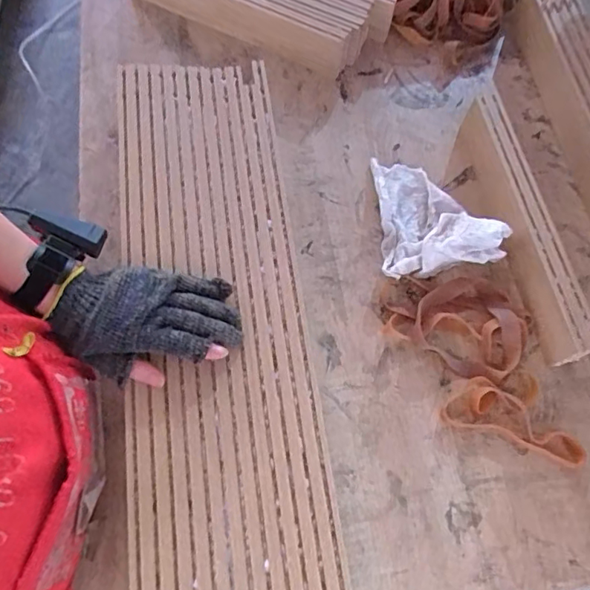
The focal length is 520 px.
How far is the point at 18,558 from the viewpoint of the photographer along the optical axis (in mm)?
357

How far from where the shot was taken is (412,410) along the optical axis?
57.4 cm

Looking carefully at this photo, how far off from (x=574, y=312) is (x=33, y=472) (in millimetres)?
531

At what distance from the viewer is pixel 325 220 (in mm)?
662

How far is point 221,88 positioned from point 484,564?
61.5 cm

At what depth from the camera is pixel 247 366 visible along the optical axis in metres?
0.519

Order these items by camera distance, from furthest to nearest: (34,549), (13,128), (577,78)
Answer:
(13,128) > (577,78) > (34,549)

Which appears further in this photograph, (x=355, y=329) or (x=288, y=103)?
(x=288, y=103)

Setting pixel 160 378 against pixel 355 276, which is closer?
pixel 160 378

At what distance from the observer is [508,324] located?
58.3 centimetres

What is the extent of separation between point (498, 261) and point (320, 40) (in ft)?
1.255

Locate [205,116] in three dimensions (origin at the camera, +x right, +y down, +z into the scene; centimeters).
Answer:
(-11.0, -21.9, 63.6)

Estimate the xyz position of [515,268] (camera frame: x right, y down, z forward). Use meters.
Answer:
(0.279, -0.033, 0.656)

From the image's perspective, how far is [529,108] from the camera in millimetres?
733

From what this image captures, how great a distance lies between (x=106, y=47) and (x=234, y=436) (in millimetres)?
597

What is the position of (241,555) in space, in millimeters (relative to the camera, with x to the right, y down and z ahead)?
(-47, 228, 454)

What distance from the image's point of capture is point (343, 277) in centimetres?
63.4

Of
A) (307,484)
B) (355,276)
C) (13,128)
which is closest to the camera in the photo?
(307,484)

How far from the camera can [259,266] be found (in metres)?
0.563

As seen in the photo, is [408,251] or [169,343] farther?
[408,251]

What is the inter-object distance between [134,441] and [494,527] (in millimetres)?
373

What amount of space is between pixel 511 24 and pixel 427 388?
58.1 centimetres

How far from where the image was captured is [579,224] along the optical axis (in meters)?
0.679
